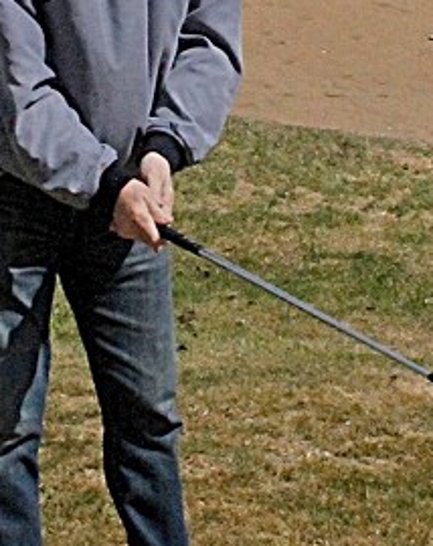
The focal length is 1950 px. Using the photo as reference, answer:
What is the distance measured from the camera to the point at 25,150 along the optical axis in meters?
3.42

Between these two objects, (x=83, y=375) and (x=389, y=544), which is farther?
(x=83, y=375)

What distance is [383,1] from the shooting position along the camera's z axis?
14442 mm

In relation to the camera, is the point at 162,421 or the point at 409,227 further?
the point at 409,227

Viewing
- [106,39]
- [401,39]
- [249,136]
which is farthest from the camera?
[401,39]

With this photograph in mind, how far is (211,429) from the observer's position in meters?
5.62

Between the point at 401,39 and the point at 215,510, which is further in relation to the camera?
the point at 401,39

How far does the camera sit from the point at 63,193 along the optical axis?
3452 millimetres

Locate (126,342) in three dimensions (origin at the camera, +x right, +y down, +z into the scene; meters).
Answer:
(-0.17, 0.13, 3.77)

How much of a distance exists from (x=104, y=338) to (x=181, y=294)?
387cm

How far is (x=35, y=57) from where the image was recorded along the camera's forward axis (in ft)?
11.3

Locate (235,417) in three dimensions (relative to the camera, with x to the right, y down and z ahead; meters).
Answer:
(0.06, 0.42, 5.73)

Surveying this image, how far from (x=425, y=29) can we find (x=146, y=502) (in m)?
10.2

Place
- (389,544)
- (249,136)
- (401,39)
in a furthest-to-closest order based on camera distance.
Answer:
(401,39) → (249,136) → (389,544)

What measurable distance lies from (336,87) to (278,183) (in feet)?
8.64

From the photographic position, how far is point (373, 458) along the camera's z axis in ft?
17.7

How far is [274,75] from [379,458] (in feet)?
23.1

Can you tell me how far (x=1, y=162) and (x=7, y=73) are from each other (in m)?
0.19

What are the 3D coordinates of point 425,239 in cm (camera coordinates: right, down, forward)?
(95, -15, 889)

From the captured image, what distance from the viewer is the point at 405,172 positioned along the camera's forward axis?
9884 millimetres

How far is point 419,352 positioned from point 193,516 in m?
2.36

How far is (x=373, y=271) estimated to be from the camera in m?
8.28

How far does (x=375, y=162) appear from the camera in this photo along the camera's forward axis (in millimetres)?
10016
